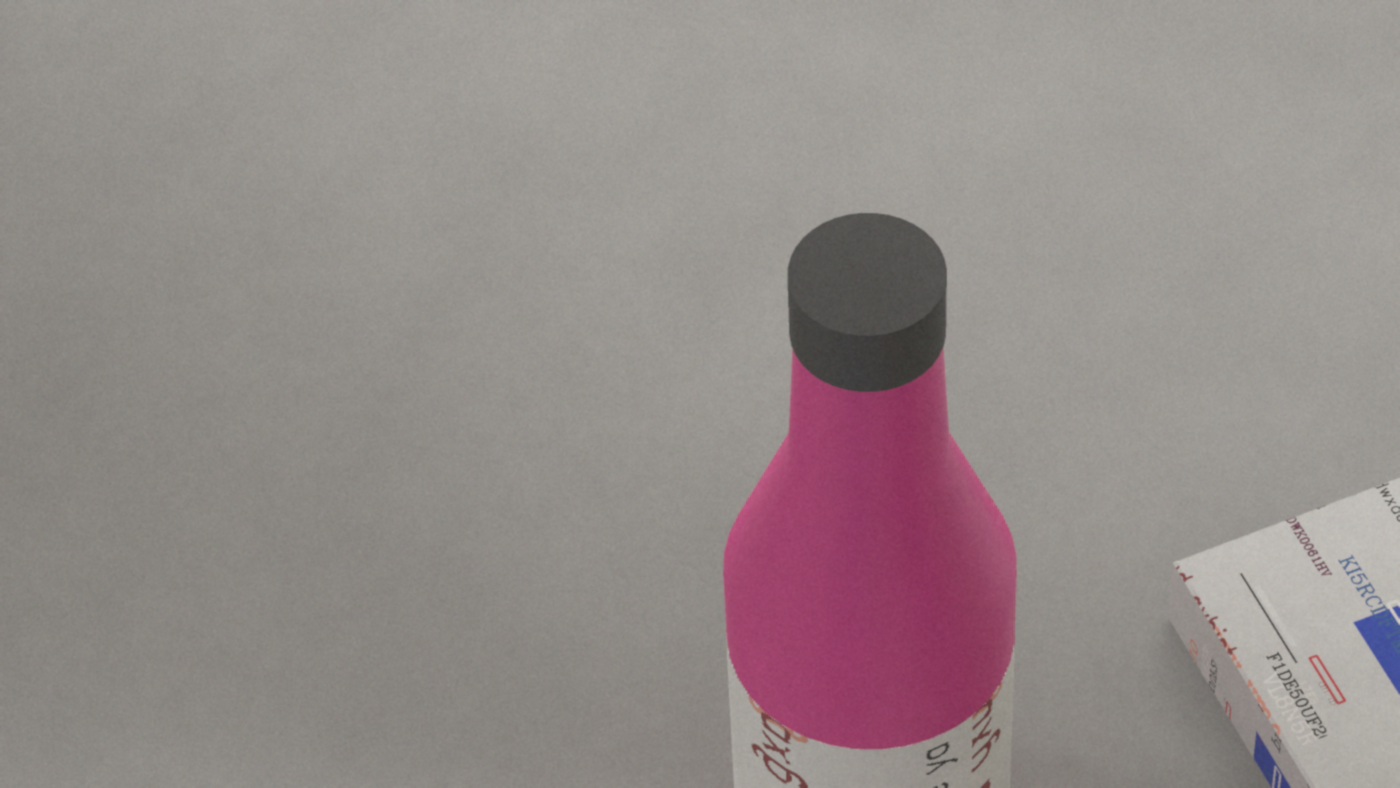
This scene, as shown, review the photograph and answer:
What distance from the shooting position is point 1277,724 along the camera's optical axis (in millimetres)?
1022

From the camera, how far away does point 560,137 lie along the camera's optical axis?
1.172 meters

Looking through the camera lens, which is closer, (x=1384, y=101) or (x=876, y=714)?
(x=876, y=714)

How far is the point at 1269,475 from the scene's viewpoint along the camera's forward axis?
109.6 cm

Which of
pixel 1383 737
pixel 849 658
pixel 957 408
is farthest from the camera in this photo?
pixel 957 408

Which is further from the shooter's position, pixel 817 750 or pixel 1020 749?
pixel 1020 749

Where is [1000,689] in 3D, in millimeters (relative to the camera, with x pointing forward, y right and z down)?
(923, 62, 61)

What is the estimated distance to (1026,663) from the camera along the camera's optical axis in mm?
1064

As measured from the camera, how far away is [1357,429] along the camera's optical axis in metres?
1.103

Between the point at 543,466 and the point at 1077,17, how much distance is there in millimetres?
202

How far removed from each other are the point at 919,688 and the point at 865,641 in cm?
1.8

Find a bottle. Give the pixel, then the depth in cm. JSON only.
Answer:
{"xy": [869, 544], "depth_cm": 87.7}

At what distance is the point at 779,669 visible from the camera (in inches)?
35.50

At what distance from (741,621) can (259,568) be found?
217 millimetres

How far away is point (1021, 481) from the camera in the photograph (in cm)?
109.7

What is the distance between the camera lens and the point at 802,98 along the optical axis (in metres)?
1.177

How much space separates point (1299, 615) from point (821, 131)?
0.207 m

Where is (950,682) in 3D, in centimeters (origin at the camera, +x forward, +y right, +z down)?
(90.1, 5.0, 5.8)
